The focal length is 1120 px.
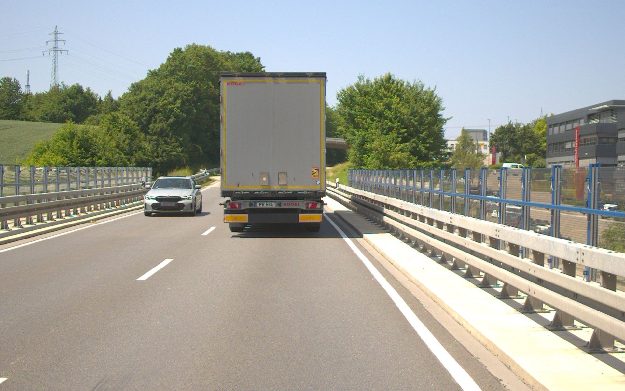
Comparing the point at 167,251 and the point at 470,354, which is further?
the point at 167,251

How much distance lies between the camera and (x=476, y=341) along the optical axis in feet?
34.6

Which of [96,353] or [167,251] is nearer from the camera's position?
[96,353]

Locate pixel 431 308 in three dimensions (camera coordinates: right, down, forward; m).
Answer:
(1.42, 1.35, 13.06)

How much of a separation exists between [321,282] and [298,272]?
56.6 inches

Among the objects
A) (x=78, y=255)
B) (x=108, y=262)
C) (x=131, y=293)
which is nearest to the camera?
(x=131, y=293)

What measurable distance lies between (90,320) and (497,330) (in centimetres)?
432

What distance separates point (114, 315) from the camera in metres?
12.3

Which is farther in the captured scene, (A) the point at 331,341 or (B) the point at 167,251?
(B) the point at 167,251

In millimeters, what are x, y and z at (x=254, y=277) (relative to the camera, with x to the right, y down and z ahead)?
(-849, 1293, 16827)

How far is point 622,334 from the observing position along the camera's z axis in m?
7.72

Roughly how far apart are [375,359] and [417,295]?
5008 millimetres

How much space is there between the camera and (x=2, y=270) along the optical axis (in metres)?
17.6

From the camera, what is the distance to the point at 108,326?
37.7 ft

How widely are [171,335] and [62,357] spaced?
1.40 meters

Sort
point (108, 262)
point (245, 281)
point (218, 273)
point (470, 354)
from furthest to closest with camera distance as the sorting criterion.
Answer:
point (108, 262), point (218, 273), point (245, 281), point (470, 354)

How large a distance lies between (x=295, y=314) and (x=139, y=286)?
368cm

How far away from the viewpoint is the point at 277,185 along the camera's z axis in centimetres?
2625

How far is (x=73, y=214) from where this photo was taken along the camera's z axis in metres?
34.1

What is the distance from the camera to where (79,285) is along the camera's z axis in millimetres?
14998

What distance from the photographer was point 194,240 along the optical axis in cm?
2542

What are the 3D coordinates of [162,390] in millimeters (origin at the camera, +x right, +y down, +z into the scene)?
(-1068, 1425, 8064)

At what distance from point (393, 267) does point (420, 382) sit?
397 inches
